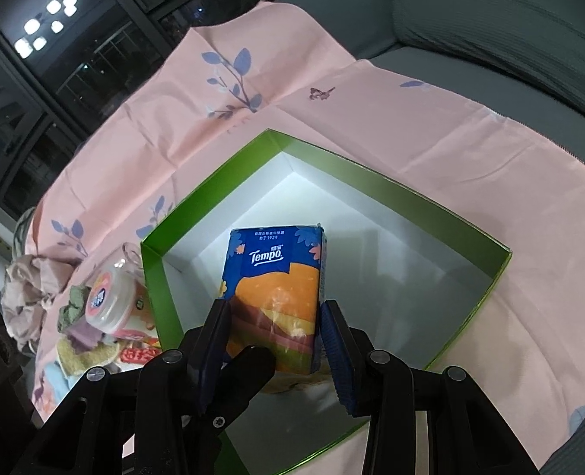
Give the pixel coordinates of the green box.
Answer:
(466, 318)

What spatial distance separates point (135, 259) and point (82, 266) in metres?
0.350

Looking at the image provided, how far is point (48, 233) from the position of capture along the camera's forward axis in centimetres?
51.6

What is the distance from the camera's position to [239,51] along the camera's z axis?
1.495 feet

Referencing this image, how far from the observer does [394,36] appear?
0.513m

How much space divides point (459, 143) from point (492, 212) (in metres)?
0.110

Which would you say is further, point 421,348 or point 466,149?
point 466,149

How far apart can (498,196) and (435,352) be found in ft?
0.541

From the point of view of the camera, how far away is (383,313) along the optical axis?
0.630 ft

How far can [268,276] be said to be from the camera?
122mm

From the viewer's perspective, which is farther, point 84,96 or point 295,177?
point 84,96

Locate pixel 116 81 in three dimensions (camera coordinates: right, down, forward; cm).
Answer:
(-80.7, -73.5, 88.4)

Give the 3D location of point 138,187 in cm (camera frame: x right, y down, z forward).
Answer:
(-36.6, -12.0, 55.2)

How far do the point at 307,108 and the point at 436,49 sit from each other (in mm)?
345

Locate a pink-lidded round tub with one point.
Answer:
(111, 301)

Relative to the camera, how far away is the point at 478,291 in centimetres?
15.6

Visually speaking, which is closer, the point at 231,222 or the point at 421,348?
the point at 421,348

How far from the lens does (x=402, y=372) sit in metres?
0.071

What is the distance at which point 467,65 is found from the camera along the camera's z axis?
1.179 feet
